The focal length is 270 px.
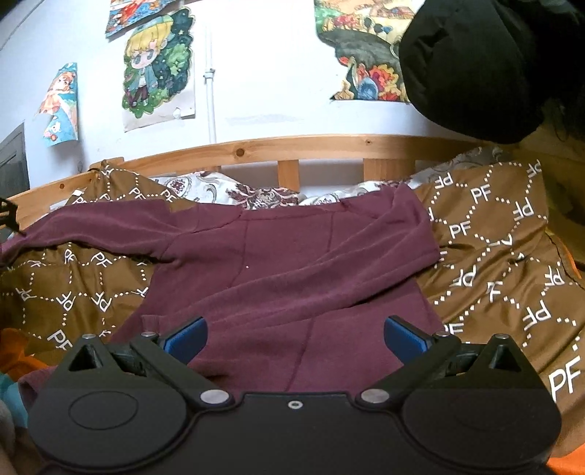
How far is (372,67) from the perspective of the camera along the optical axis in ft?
1.726

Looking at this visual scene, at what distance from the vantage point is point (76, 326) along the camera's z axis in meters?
0.257

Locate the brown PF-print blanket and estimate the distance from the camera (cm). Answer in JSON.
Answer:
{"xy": [494, 238], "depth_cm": 27.9}

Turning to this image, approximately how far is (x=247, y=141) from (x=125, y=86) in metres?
0.480

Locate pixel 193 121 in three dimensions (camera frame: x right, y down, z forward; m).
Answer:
(-0.271, -0.344, 0.625)

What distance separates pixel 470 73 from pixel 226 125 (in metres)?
0.561

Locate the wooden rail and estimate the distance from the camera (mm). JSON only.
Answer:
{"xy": [293, 144], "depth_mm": 564}

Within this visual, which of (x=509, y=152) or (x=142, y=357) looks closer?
(x=142, y=357)

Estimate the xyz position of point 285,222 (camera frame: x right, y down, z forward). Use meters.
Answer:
(-0.016, -0.046, 0.425)

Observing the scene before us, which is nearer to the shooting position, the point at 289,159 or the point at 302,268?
the point at 302,268

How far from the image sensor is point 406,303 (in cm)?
25.5

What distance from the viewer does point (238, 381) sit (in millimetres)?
188

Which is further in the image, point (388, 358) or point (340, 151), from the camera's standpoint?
point (340, 151)

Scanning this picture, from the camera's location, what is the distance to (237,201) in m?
0.571

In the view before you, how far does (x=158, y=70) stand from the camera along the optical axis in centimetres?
56.8

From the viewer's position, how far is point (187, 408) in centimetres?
5.0

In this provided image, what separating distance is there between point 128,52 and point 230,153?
0.528 m

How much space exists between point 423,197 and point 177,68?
0.688 metres

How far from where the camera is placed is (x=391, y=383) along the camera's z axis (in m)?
0.061
